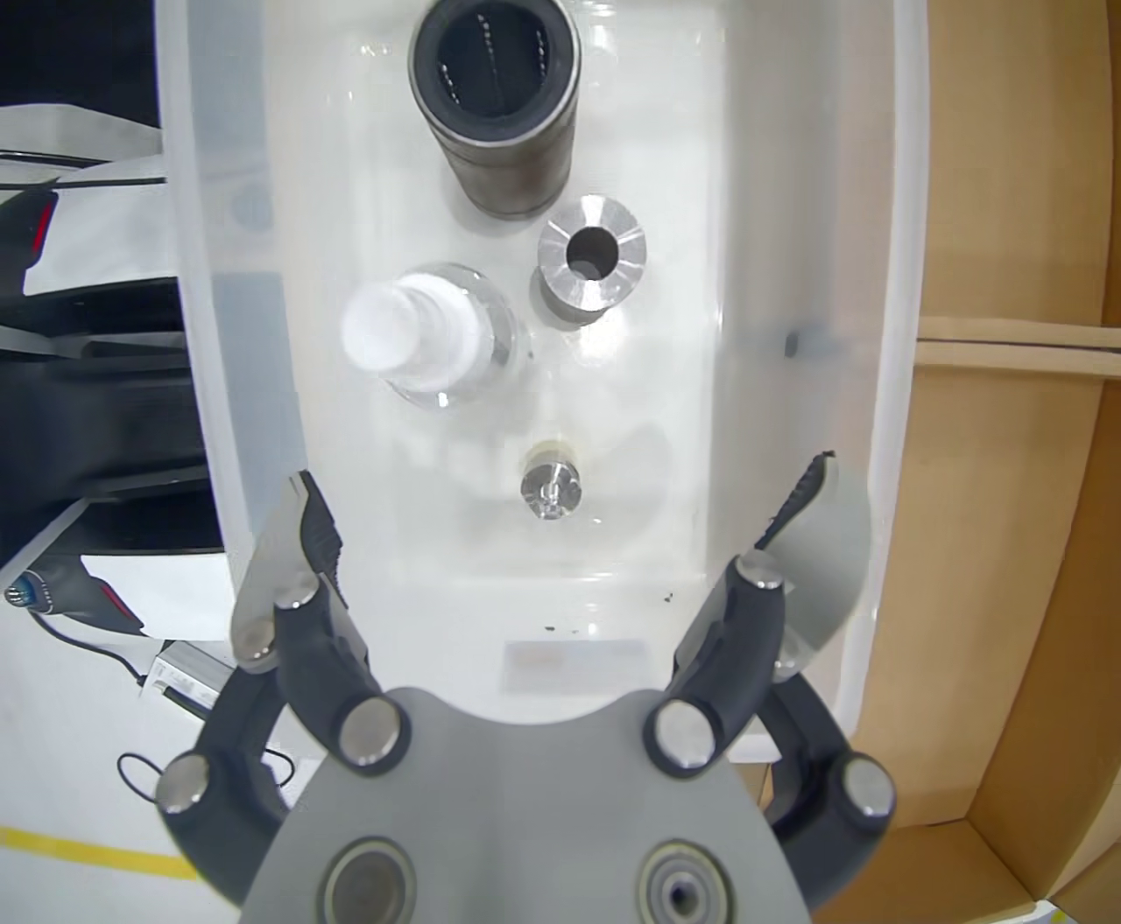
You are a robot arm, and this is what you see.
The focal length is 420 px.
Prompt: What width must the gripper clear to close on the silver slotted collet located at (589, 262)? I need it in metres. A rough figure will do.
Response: About 0.04 m.

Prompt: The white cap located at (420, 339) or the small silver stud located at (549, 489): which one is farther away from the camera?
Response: The small silver stud.

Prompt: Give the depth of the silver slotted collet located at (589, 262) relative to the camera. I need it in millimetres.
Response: About 158 mm.

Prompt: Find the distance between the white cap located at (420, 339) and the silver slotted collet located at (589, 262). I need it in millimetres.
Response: About 107 mm.

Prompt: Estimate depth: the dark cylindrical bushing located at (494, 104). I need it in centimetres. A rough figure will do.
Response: About 15 cm.

